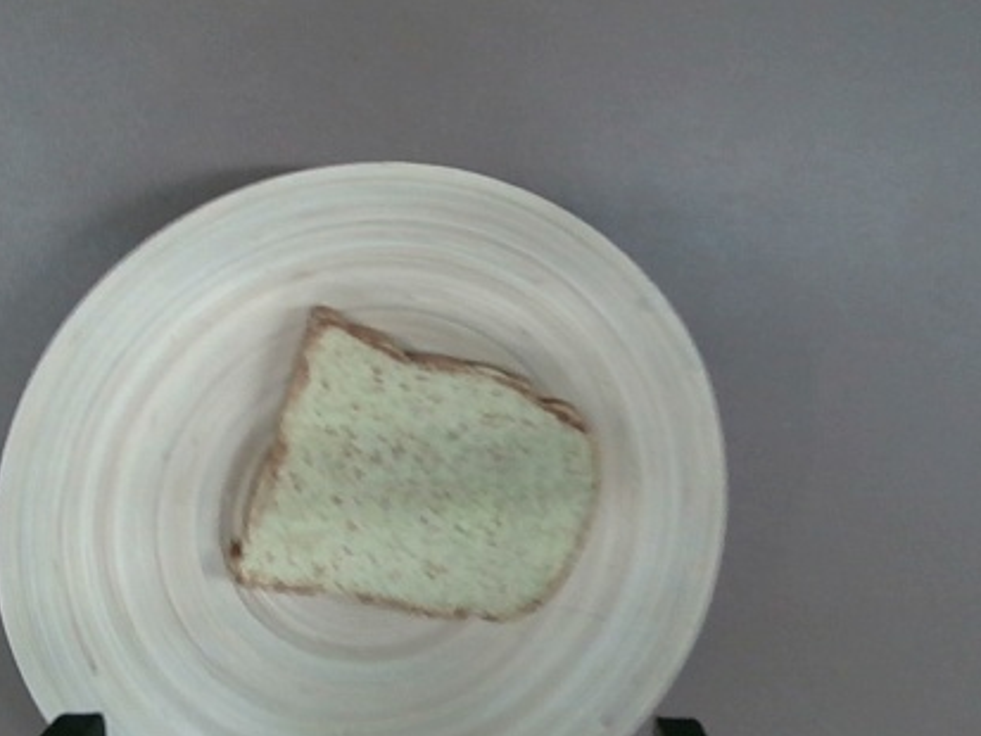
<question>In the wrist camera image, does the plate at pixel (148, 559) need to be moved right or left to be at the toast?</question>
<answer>right</answer>
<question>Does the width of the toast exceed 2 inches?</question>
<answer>yes</answer>
